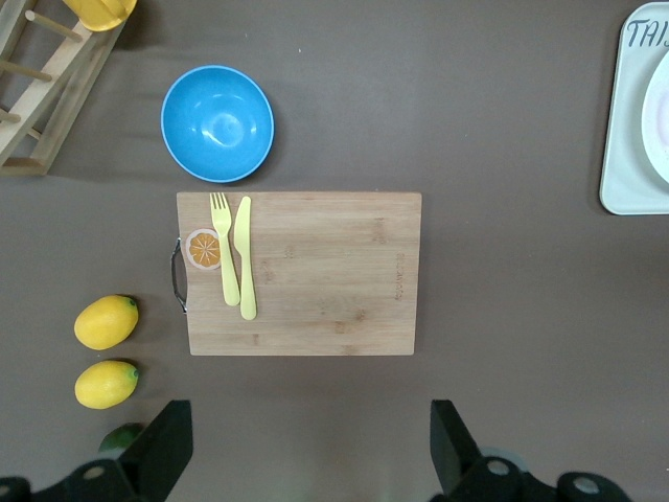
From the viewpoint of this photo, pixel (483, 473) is 10.2 cm away.
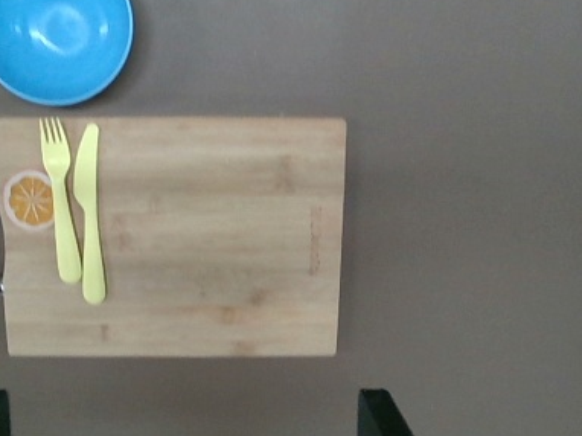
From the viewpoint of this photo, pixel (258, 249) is 57.5 cm away.
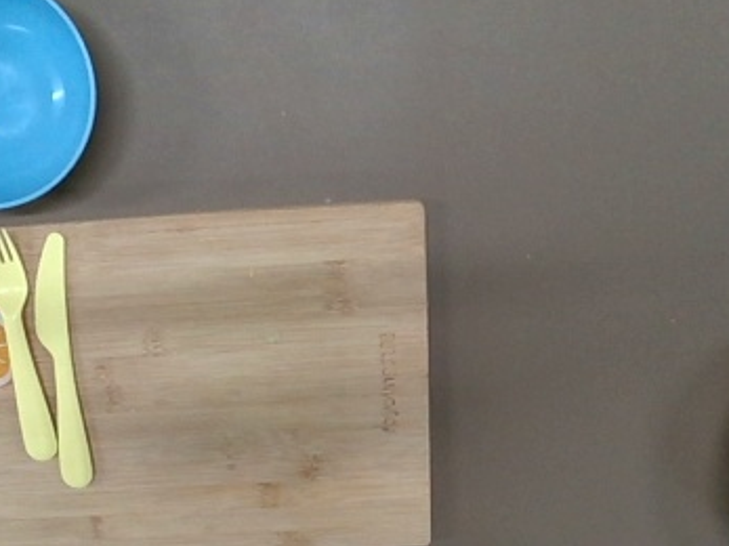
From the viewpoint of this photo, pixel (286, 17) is 51.2 cm away.
